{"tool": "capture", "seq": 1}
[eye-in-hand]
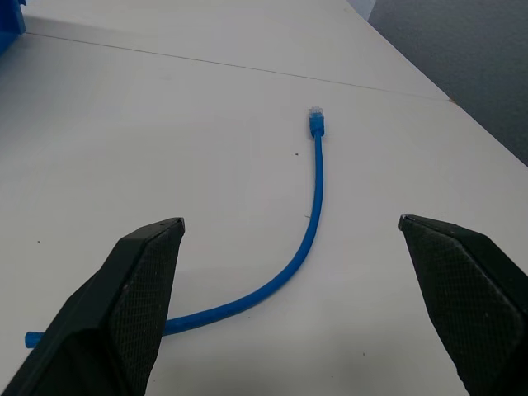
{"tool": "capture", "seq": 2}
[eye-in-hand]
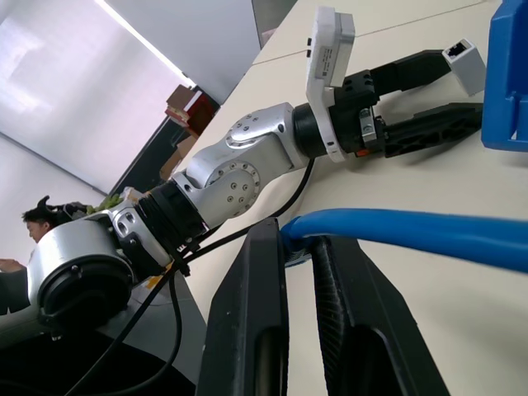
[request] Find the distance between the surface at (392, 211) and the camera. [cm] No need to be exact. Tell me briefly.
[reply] Maybe 6 cm.
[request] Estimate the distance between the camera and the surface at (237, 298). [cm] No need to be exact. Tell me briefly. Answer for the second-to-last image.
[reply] Looks like 14 cm.
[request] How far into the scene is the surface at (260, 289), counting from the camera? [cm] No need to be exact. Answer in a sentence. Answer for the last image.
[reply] It's roughly 7 cm from the lens.
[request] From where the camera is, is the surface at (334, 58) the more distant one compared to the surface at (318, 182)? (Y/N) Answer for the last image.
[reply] N
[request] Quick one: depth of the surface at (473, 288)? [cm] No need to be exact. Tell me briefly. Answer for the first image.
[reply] 7 cm from the camera.
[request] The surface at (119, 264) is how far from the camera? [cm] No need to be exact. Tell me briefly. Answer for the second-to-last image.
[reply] Estimated at 7 cm.
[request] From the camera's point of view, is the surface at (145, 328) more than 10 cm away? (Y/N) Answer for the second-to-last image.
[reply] N
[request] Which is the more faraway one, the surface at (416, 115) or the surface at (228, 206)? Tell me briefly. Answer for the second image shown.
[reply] The surface at (228, 206), I'd say.
